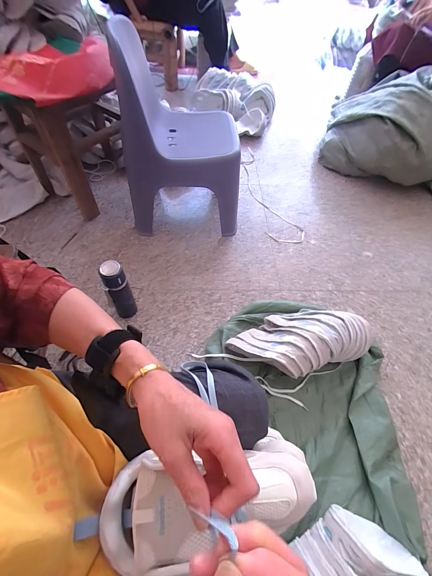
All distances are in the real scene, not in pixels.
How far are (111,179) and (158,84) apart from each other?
28.09 inches

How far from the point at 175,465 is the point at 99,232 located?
3.248ft

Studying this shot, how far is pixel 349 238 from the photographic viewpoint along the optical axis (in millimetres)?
1169

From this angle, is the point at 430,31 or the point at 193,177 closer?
the point at 193,177

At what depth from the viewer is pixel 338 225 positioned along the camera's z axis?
1205 mm

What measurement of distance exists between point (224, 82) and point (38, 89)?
3.708 feet

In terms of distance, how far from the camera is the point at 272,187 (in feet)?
4.26

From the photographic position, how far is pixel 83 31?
85.2 centimetres

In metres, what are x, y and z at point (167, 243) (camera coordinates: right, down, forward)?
(-0.190, -0.174, 1.063)

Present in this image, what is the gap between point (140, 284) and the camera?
96.7cm

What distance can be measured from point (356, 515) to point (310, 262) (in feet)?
2.58

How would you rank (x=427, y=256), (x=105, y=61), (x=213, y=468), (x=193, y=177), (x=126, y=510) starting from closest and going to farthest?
1. (x=213, y=468)
2. (x=126, y=510)
3. (x=105, y=61)
4. (x=193, y=177)
5. (x=427, y=256)

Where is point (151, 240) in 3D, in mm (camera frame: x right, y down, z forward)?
(-251, -185, 1065)

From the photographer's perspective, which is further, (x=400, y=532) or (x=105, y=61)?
(x=105, y=61)

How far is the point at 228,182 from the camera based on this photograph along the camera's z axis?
93.1 centimetres

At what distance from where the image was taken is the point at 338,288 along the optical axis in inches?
40.63

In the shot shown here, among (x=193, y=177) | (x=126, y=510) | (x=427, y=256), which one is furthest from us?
(x=427, y=256)

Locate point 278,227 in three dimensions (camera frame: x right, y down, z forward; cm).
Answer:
(26.9, -25.7, 116.5)

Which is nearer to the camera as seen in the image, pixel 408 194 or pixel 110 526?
pixel 110 526

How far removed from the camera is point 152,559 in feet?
0.84

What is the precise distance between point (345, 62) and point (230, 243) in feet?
6.70

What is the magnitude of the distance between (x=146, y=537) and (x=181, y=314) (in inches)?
26.62

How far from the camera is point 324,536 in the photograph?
0.56 metres
